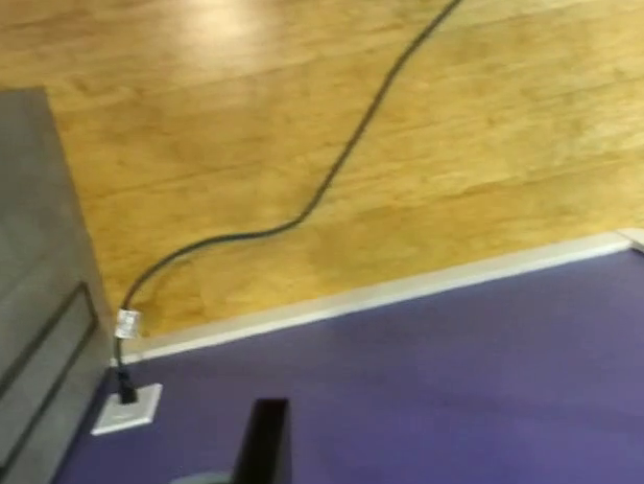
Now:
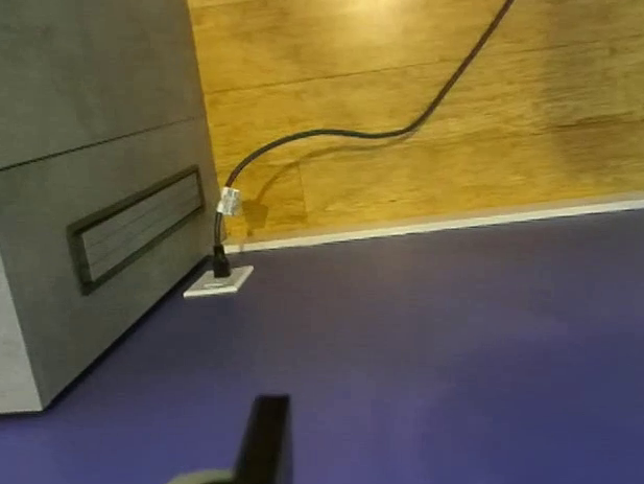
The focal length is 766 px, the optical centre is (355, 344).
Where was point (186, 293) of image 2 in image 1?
[95, 430]
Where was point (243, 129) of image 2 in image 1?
[127, 231]
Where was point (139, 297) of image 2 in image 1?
[50, 457]
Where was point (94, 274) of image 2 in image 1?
[1, 457]
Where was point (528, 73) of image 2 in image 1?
[412, 149]
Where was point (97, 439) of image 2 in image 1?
out of view
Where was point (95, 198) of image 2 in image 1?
out of view
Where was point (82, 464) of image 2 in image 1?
out of view
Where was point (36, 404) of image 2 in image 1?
out of view
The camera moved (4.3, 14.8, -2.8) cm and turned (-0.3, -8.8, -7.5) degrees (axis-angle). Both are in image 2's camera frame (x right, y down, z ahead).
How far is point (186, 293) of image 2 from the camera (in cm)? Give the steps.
Same point in image 1: (95, 430)
Lens distortion: small
With the camera's turn undone = (95, 430) rotated by (0.3, 8.8, 7.5) degrees = (212, 397)
Parallax in y = 397 − 293 = 104 px
Pixels from centre = 397 − 344 = 53 px
Depth = (focal length × move down − pixels from centre × move ahead) / parallax = (766 × 14.8 − 53 × (-2.8)) / 104 = (11336.8 − (-148.4)) / 104 = 11485.2 / 104 = 110.4 cm
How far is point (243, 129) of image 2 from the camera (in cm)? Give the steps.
Same point in image 1: (127, 231)
Lens distortion: small
With the camera's turn undone = (127, 231) rotated by (0.3, 8.8, 7.5) degrees = (266, 210)
Parallax in y = 210 − 129 = 81 px
Pixels from centre = 210 − 344 = -134 px
Depth = (focal length × move down − pixels from centre × move ahead) / parallax = (766 × 14.8 − (-134) × (-2.8)) / 81 = (11336.8 − 375.2) / 81 = 10961.6 / 81 = 135.3 cm
